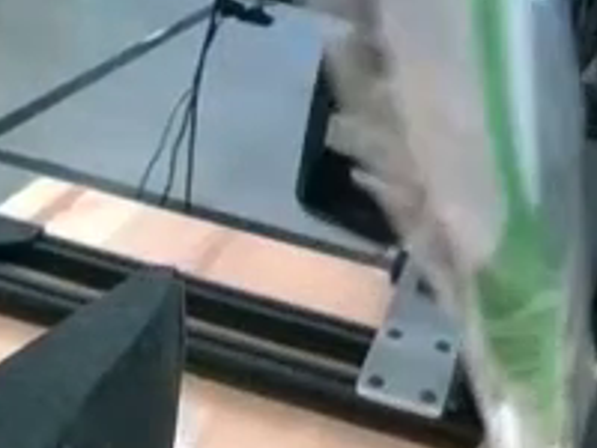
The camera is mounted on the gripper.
> Estimate the camera's range to pixel (x=156, y=347).
A) 9.2 cm B) 16.0 cm
A
> Estimate the camera's range to pixel (x=207, y=171).
A) 471.3 cm B) 278.8 cm C) 164.9 cm
B
> Estimate the camera's range to pixel (x=165, y=386).
A) 6.9 cm B) 9.8 cm
B
> Estimate the camera's range to pixel (x=243, y=249).
A) 46.8 cm B) 70.8 cm
B
